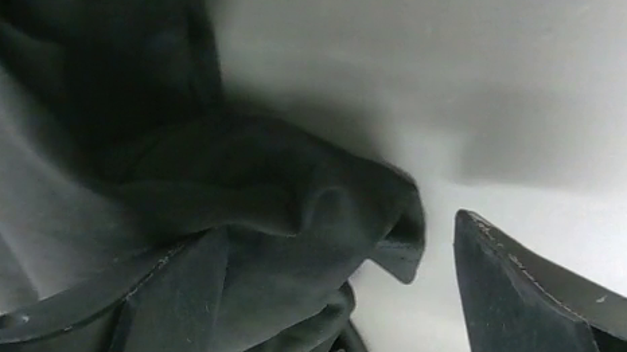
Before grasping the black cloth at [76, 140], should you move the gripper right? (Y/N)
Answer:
N
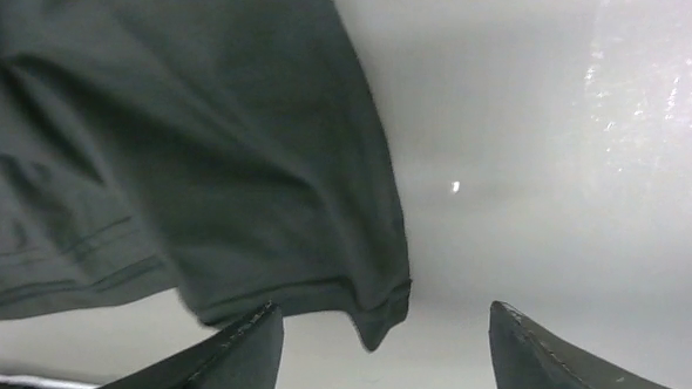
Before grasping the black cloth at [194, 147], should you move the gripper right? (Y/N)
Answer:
N
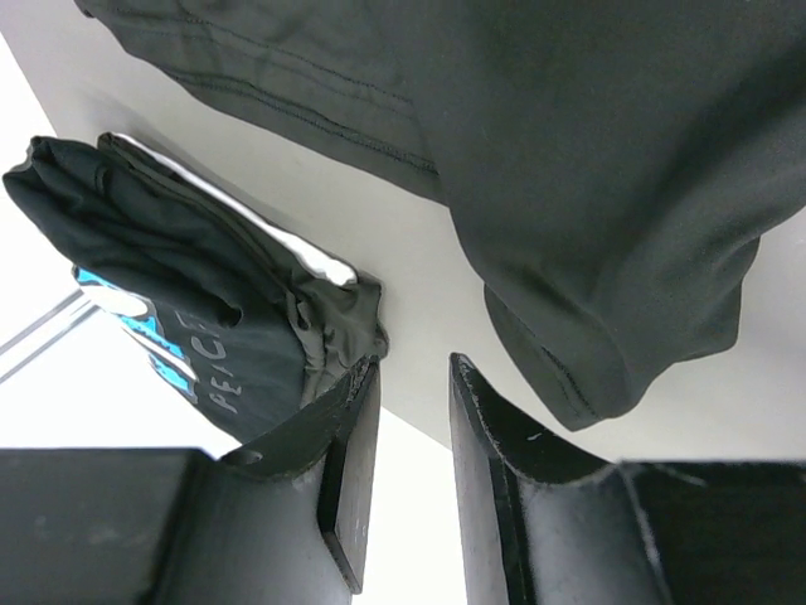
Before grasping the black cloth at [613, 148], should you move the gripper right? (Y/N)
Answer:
Y
